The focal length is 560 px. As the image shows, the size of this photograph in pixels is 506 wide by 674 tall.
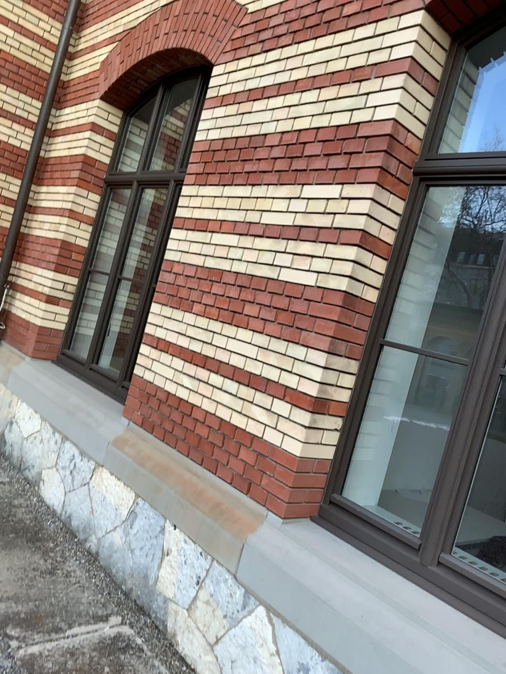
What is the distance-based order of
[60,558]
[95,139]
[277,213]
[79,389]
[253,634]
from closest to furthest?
[253,634], [277,213], [60,558], [79,389], [95,139]

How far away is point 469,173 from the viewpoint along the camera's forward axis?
2.51 metres

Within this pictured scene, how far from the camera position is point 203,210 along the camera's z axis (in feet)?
11.1

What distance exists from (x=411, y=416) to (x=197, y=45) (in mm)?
3162

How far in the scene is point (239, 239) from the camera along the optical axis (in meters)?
3.07

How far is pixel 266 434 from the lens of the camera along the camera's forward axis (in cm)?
269

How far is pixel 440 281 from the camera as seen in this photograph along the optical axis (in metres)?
4.38

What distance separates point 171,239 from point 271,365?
4.17 ft

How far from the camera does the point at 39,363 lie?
480cm

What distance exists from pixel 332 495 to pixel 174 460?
3.14 feet

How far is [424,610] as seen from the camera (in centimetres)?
200

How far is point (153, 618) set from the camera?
9.47ft

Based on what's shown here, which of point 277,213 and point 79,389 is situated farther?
point 79,389

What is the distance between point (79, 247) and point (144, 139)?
1.11m

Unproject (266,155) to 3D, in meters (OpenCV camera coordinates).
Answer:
(0.08, -0.95, 3.05)

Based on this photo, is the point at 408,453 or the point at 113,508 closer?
the point at 113,508

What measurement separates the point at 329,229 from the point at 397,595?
1.59m

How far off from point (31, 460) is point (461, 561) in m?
3.38

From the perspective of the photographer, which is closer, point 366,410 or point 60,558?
point 366,410

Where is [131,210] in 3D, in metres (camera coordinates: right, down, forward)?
(-0.97, -0.96, 4.51)

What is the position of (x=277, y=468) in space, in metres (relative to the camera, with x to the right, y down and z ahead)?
(0.11, 0.64, 2.59)

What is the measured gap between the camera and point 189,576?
2742 mm

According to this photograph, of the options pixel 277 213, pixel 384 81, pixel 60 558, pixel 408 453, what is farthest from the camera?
pixel 408 453
